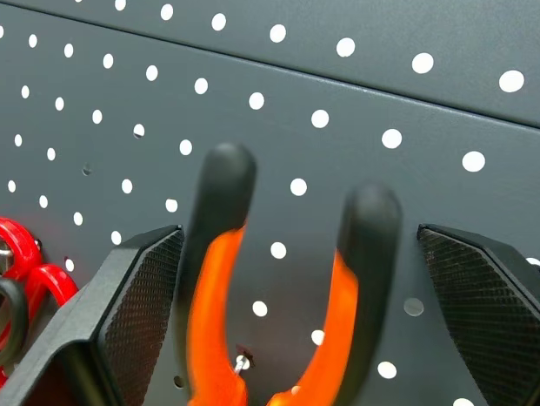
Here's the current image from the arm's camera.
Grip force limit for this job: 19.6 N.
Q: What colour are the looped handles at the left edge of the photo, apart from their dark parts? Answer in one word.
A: Red
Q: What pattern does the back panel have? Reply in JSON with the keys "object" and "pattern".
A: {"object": "back panel", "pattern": "rows of round holes"}
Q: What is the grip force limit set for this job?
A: The grip force limit is 19.6 N.
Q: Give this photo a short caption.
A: Gripper reaching for a hand tool
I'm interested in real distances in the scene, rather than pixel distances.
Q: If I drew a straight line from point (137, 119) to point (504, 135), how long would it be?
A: 5.3 in.
